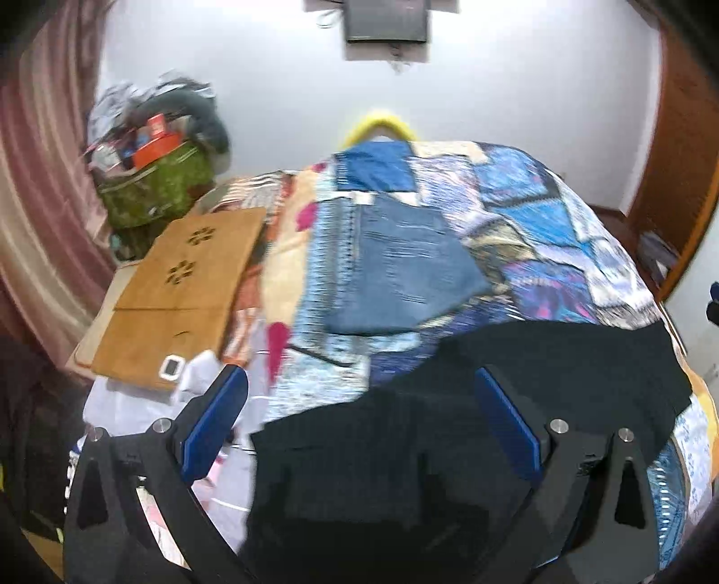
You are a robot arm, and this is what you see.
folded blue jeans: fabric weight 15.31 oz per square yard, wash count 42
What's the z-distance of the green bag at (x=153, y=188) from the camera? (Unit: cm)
100.6 cm
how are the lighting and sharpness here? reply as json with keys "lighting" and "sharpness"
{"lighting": "bright indoor light", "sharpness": "somewhat soft and smeary"}
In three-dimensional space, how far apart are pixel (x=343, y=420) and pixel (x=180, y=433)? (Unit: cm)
21.1 cm
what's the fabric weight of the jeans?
15.31 oz per square yard
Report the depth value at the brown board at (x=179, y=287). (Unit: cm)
49.3 cm
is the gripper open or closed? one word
open
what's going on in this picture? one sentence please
a gripper with blue pads is over a bed with a patchwork cover, with some dark fabric, folded jeans and a flat brown panel lying on it.
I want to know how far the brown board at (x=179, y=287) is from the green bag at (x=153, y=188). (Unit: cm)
96.0 cm
